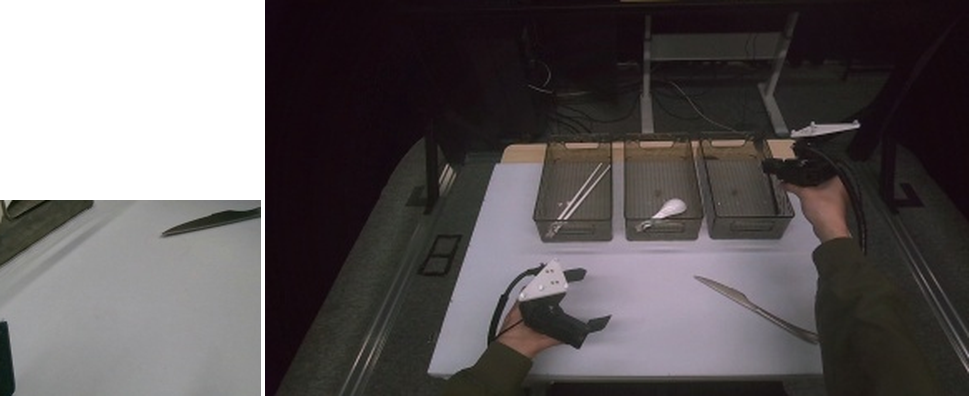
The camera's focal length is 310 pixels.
(1) What's the distance from my viewpoint to the point at 236,254?
Solution: 10.9in
(2) What's the range from the camera to the knife at 246,216?
Solution: 12.7in
(3) Estimate how far from the lens the point at 199,351 is.
Solution: 7.6in
